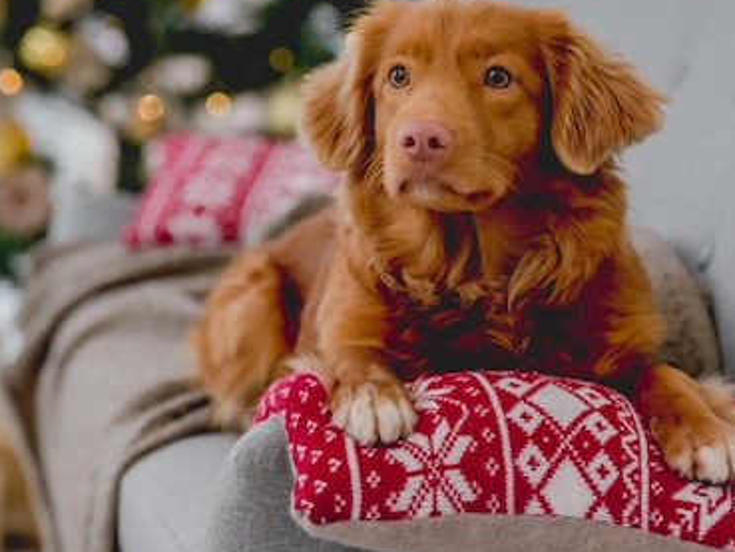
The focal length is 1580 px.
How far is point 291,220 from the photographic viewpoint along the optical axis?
2676mm

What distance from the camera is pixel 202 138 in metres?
3.22

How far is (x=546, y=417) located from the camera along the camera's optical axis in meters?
1.43

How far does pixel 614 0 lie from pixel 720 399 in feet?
4.02

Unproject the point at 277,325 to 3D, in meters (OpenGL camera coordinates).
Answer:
(-0.12, -0.07, -2.06)

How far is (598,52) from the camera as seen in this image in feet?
5.40

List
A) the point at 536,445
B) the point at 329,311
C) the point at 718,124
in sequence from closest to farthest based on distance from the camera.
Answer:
the point at 536,445, the point at 329,311, the point at 718,124

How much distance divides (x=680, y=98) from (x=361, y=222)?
32.8 inches

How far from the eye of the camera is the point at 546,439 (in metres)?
1.41

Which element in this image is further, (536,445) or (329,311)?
(329,311)

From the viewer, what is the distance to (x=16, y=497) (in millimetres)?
3399

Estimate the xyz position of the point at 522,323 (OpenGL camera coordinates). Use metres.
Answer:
(0.16, -0.05, -1.62)

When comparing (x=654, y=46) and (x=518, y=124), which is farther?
(x=654, y=46)

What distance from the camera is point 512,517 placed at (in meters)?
1.39

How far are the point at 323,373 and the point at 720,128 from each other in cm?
86

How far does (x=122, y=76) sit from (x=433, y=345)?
2.59 metres

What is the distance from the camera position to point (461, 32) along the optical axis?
1594 millimetres

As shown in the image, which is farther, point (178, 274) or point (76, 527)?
point (178, 274)

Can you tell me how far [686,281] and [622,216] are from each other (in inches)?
12.9

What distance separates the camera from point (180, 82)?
399 cm

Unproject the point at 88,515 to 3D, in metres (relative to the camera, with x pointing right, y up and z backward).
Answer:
(-0.36, -0.31, -2.03)

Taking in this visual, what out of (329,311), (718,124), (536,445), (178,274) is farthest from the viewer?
(178,274)

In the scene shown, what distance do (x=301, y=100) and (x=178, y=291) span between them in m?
0.98
